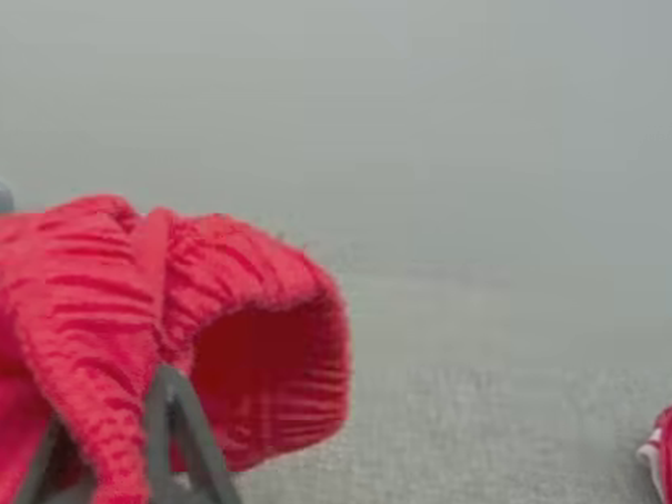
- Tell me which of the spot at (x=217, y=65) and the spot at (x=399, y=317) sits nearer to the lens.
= spot at (x=399, y=317)
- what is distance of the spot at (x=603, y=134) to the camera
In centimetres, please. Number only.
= 64.1
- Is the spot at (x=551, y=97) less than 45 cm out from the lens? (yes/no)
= no
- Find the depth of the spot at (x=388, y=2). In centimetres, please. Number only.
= 57.4
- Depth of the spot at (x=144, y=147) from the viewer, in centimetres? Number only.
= 61.4
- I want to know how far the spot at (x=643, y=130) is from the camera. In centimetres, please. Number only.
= 64.1
